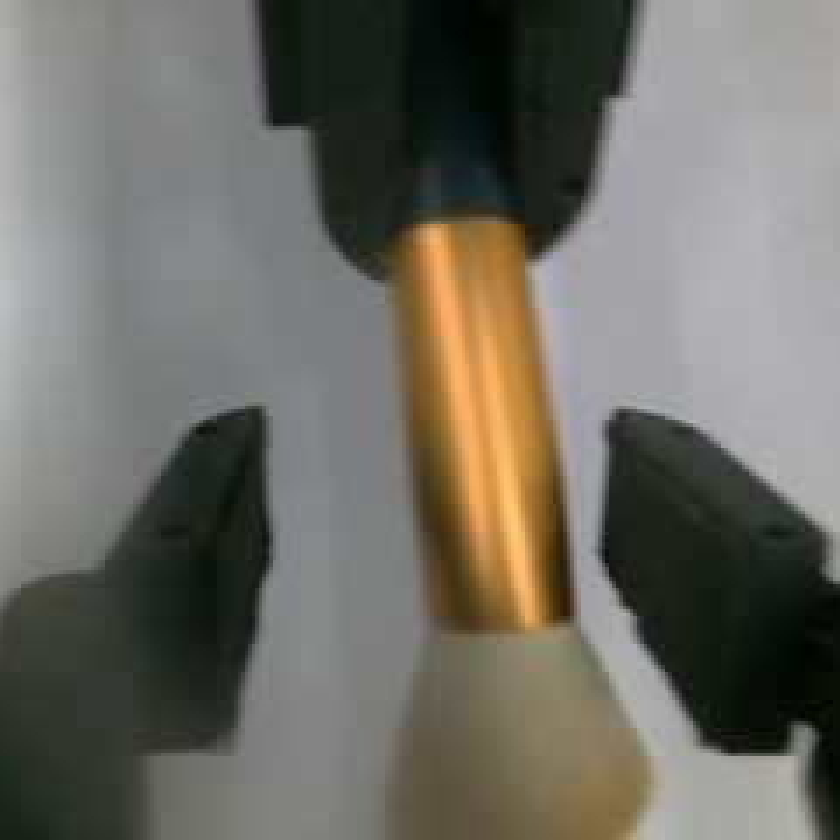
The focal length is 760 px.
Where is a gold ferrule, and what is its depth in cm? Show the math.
Location: (488, 474)
Opposite edges: (460, 218), (502, 628)
Span in pixels = √((502 - 460)² + (628 - 218)²) = 412 px
True span ≈ 4.7 cm
Distance = focal length · true span / span in pixels = 760 · 4.7 / 412 = 8.7 cm
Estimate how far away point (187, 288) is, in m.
0.153
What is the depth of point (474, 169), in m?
0.090
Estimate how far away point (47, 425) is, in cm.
15.1
